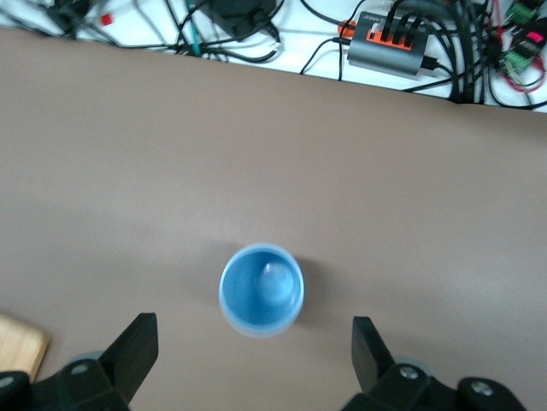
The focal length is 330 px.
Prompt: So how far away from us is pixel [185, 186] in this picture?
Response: 17.5in.

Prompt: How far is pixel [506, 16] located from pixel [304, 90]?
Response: 10.6in.

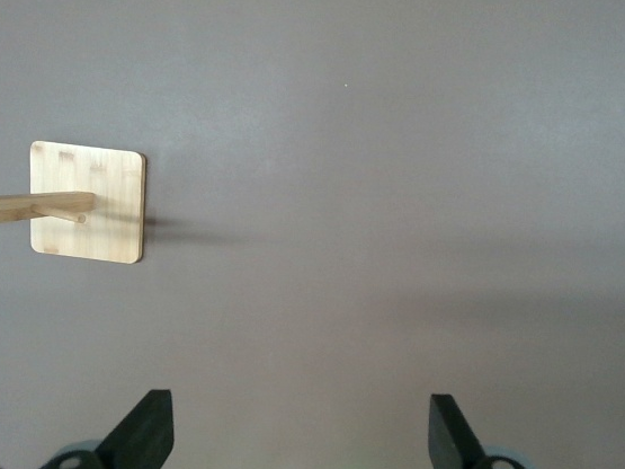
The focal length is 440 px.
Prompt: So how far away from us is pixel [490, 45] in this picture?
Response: 23.1in.

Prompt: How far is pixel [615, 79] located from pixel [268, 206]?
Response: 19.9in.

